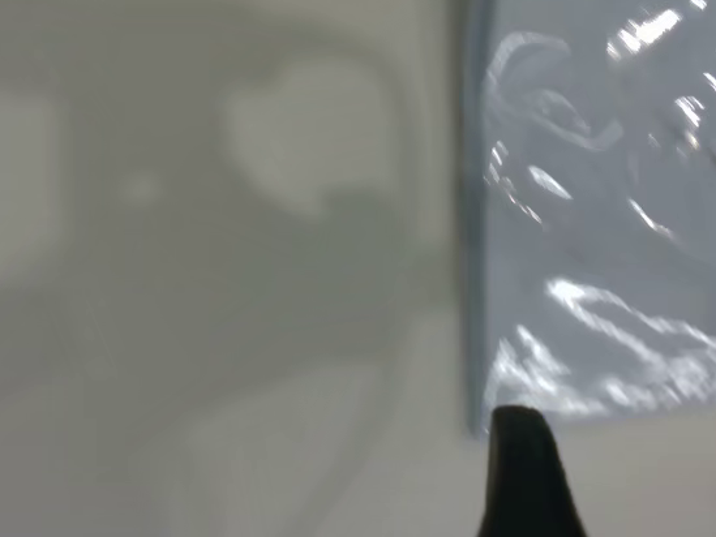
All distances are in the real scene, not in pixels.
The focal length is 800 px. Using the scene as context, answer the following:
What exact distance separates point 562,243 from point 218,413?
138 mm

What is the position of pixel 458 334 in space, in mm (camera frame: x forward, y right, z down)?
(290, 37, 24)

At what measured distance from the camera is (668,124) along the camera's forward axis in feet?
0.975

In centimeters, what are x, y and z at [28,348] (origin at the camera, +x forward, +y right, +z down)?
(25.5, -10.3, 2.5)

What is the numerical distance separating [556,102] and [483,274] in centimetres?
6.7

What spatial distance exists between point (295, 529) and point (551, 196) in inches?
5.97

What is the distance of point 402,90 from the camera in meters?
0.272

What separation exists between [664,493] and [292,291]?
0.175m

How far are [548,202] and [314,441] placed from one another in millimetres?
121

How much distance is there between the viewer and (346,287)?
0.909ft

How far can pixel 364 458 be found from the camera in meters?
0.288

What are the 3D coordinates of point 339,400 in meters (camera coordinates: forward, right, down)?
(0.282, -0.006, 0.047)

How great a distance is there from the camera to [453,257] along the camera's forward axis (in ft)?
0.934

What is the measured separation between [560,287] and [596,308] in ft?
0.061

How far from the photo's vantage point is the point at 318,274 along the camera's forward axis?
274 mm

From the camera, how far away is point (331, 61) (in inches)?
10.44

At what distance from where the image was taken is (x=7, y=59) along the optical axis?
243 millimetres

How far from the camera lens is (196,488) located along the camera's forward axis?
27.4cm
